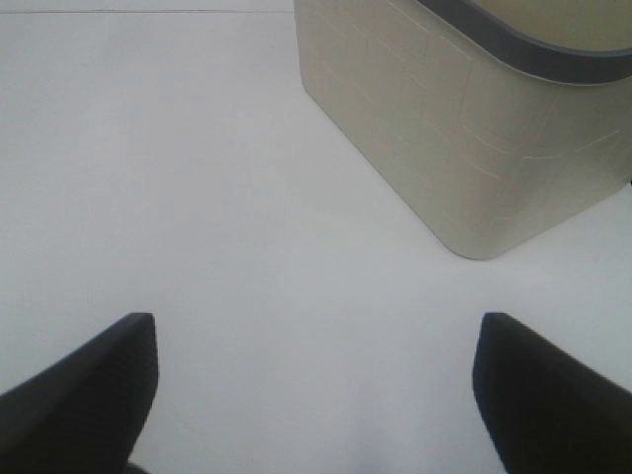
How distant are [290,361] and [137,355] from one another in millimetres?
267

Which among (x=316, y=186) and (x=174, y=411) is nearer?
(x=174, y=411)

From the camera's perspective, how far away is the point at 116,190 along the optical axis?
1.534 feet

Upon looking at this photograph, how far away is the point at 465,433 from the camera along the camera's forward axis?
0.33m

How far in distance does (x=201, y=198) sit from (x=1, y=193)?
18.7cm

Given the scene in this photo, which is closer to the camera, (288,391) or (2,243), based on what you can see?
(288,391)

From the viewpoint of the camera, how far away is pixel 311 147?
1.656ft

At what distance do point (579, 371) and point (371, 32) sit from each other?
0.34 m

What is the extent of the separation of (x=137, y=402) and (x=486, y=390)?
7.8cm

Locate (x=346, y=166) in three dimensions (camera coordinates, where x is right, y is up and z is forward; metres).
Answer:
(0.030, 0.053, 0.488)

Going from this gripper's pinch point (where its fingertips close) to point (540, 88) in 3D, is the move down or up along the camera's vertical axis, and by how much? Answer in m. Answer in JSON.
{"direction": "up", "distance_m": 0.102}

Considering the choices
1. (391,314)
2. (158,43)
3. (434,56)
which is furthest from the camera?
(158,43)

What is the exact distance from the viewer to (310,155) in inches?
19.56

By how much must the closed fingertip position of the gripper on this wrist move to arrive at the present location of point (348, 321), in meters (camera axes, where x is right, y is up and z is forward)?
(0.024, -0.047, 0.262)

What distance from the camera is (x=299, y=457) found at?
1.057ft

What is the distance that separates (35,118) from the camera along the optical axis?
20.95 inches

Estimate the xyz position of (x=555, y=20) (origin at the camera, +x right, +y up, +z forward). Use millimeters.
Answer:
(217, 182, 454)

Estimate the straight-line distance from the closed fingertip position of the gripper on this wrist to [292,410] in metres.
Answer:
0.24

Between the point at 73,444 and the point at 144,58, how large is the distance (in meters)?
0.59

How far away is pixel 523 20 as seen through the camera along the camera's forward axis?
47.9 cm

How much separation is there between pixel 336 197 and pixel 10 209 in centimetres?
29.7

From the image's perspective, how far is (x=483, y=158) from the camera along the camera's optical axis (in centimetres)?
33.1

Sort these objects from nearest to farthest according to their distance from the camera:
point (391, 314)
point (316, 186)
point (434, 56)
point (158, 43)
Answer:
1. point (434, 56)
2. point (391, 314)
3. point (316, 186)
4. point (158, 43)

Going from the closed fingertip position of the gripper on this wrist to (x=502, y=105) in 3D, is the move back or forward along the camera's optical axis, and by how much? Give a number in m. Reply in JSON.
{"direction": "forward", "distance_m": 0.173}

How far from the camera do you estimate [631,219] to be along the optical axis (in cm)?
44.5

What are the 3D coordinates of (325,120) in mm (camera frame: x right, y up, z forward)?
(10, 106, 529)
